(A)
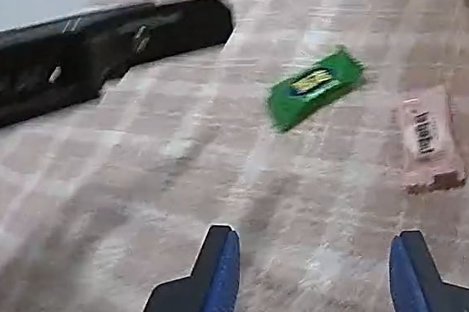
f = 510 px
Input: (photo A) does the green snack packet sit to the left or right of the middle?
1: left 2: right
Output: 2
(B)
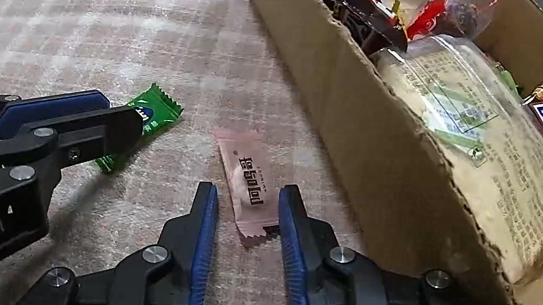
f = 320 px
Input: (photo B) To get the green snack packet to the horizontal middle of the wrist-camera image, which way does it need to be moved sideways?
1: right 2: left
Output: 1
